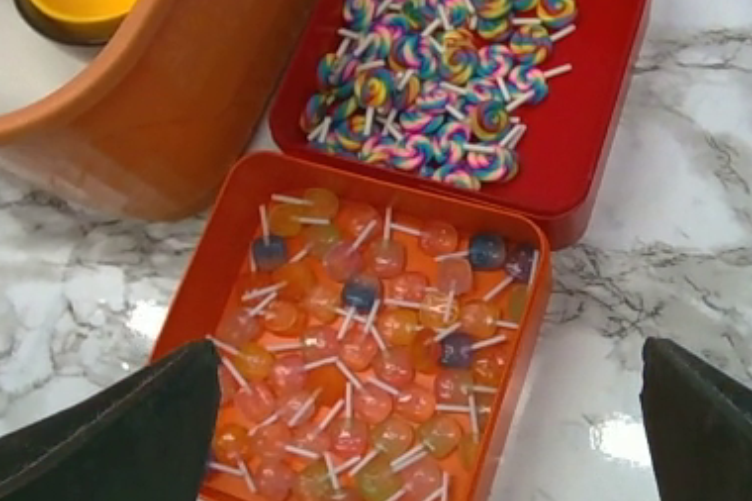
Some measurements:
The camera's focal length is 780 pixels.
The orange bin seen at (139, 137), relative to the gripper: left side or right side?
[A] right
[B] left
[B] left
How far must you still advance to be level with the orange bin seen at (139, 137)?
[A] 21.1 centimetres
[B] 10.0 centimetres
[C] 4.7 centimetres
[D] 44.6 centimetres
[A] 21.1 centimetres
